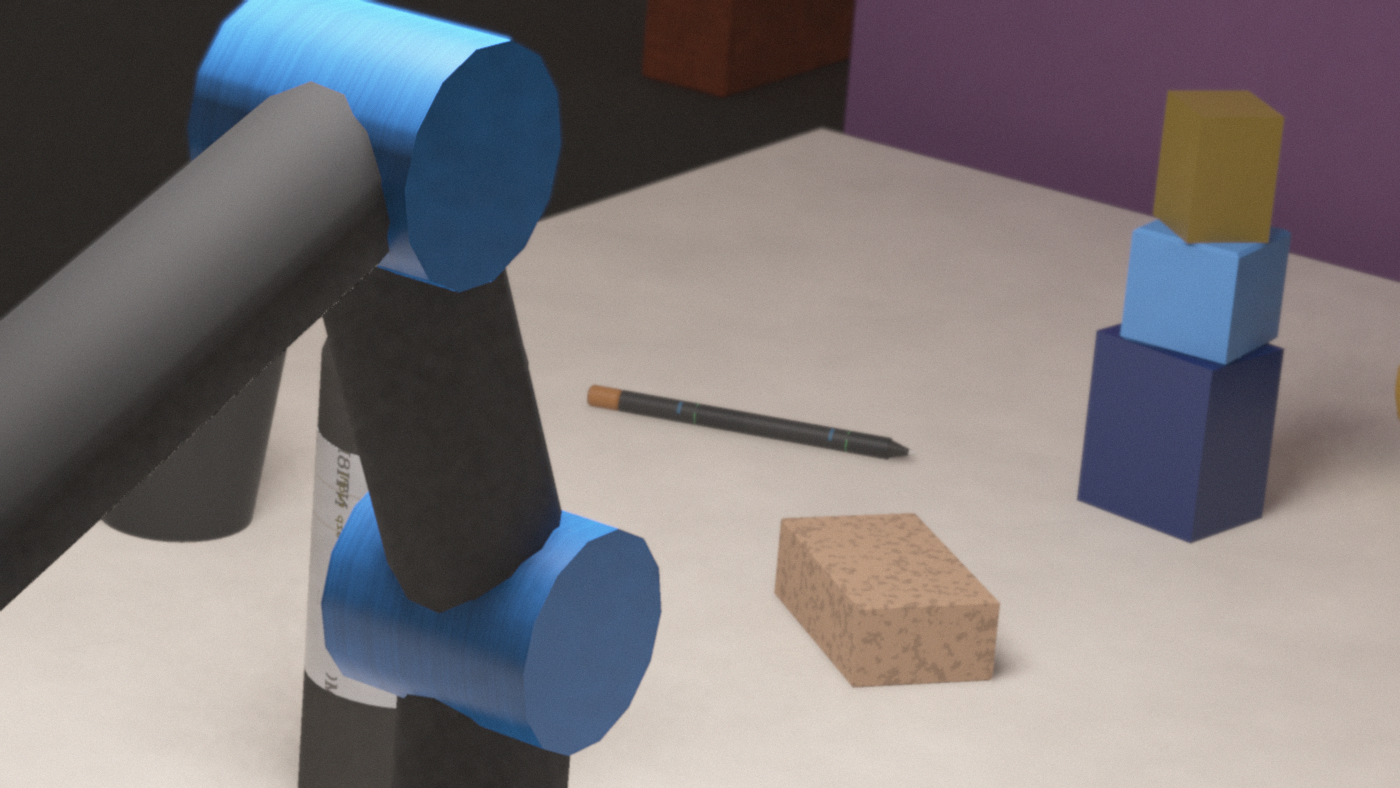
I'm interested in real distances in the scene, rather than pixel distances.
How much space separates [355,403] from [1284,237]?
57.0 centimetres

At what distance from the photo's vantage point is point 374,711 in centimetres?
127.8

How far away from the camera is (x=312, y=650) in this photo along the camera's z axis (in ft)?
4.229

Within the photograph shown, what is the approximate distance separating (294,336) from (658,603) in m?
0.188

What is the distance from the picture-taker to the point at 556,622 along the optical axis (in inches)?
43.59

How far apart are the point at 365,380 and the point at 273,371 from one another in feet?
1.375

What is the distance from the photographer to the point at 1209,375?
5.078 feet

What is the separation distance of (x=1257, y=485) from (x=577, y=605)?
0.530m

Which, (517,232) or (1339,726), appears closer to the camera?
(517,232)

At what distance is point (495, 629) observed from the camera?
3.625ft

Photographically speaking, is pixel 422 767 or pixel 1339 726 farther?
pixel 1339 726

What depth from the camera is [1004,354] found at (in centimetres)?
175.1

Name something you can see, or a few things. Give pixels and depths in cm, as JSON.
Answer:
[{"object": "block", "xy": [1178, 436], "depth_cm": 156.2}]

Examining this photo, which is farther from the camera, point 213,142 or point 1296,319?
point 1296,319

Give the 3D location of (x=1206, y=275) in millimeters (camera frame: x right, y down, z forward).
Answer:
(178, -42, 1545)

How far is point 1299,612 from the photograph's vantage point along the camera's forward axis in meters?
1.514

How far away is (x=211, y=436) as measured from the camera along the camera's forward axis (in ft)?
4.841

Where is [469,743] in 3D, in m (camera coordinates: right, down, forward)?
(-0.059, 0.090, 1.129)
